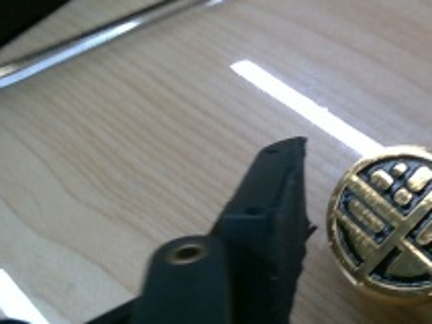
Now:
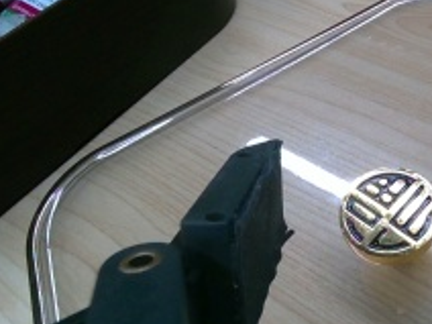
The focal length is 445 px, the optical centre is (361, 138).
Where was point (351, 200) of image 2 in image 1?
[346, 194]
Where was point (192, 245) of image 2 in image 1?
on the gripper
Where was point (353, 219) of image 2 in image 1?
[348, 225]
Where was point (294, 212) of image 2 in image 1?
hidden
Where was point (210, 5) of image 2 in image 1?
out of view
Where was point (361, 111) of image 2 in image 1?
[366, 49]
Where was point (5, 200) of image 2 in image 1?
out of view
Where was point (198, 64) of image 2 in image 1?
out of view
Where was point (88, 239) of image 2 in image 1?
out of view
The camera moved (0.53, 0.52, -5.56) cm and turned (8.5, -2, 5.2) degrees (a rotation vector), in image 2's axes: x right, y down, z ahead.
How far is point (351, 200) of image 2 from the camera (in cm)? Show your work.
Same point in image 1: (346, 194)
Lens distortion: small
Without the rotation = (346, 194) rotated by (-8.5, 2, -5.2) degrees = (370, 263)
Parallax in y = 263 - 200 = 63 px
Pixels from centre = 263 - 138 = 125 px
Depth = (focal length * move down - pixels from centre * move ahead) / parallax = (445 * 0.52 - 125 * (-5.56)) / 63 = (231.4 - (-695)) / 63 = 926.4 / 63 = 14.7 cm
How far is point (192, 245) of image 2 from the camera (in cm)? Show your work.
Same point in image 1: it moves with the camera, so can't triangulate
Estimated depth ≈ 6.8 cm
